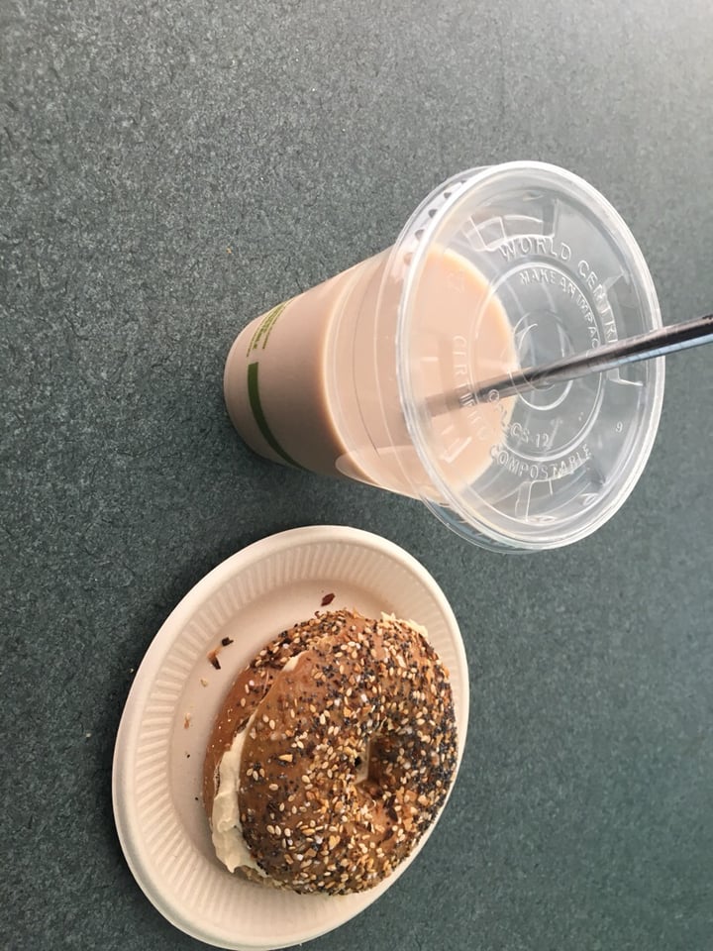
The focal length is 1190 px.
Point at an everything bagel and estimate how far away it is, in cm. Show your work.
Location: (332, 754)
Edge pixels: (264, 881), (403, 621)
Apparent size = √((403 − 264)² + (881 − 621)²) = 295 px
Actual size ≈ 9.5 cm
Distance from the camera = focal length × actual size ÷ apparent size = 1190 × 9.5 ÷ 295 = 38.3 cm
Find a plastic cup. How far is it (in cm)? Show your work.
Location: (458, 337)
Edge pixels: (230, 414), (658, 319)
Apparent size = √((658 − 230)² + (414 − 319)²) = 438 px
Actual size ≈ 12.7 cm
Distance from the camera = focal length × actual size ÷ apparent size = 1190 × 12.7 ÷ 438 = 34.5 cm
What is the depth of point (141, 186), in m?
0.406
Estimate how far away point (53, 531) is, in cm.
39.2
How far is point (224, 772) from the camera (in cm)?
38.3
